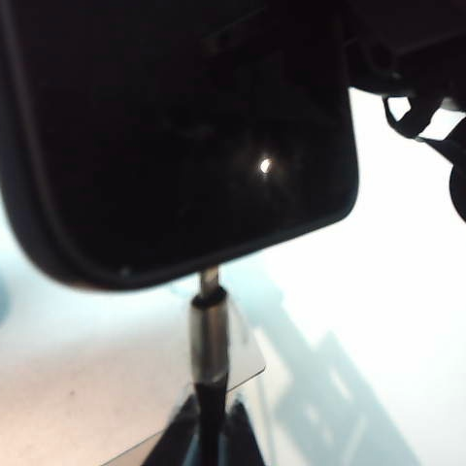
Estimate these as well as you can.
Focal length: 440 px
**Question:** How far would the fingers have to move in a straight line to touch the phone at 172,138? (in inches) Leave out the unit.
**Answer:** 2.4

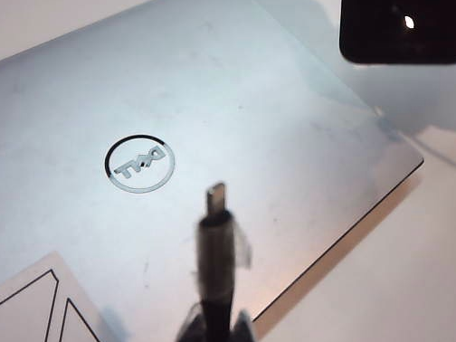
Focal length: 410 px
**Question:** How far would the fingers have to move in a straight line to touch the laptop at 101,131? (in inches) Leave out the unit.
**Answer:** 7.5

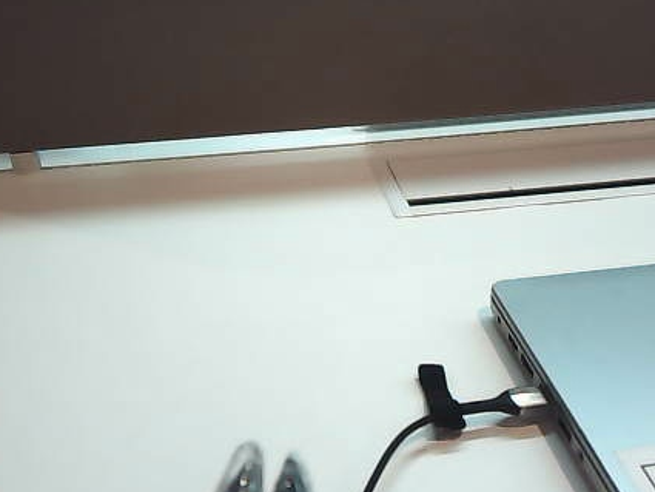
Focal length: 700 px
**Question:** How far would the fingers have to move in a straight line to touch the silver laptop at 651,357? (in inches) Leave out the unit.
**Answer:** 11.5

